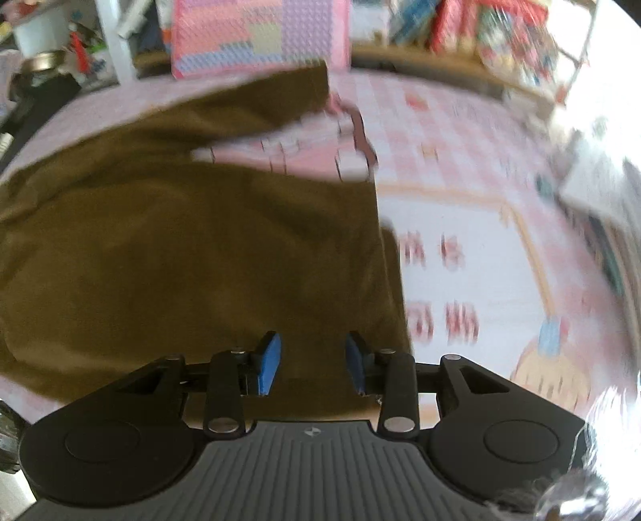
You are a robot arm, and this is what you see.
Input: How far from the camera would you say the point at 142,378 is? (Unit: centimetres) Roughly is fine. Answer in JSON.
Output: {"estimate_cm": 7}
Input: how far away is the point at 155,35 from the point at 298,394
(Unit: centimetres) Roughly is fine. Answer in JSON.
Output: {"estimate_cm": 72}
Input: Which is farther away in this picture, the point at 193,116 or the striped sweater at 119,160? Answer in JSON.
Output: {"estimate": null}
